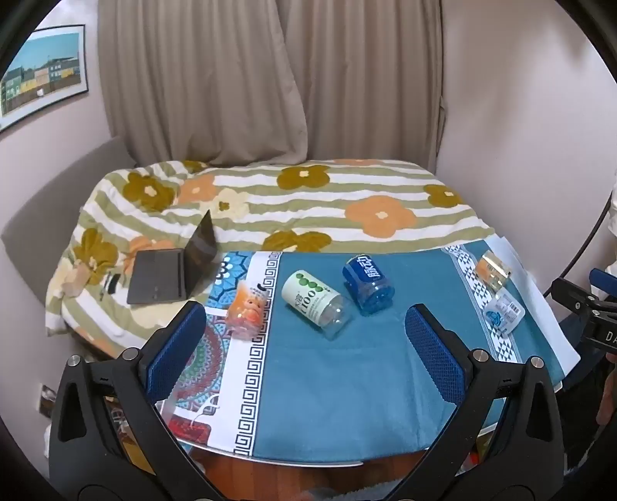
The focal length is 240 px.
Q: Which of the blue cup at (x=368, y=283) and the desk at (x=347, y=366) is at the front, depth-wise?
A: the desk
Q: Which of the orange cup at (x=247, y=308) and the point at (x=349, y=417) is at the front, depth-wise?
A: the point at (x=349, y=417)
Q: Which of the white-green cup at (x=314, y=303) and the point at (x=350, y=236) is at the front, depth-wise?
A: the white-green cup at (x=314, y=303)
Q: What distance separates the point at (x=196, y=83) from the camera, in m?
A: approximately 1.095 m
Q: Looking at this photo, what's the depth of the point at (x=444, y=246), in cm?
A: approximately 74.8 cm
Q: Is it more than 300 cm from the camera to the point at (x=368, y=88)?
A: no
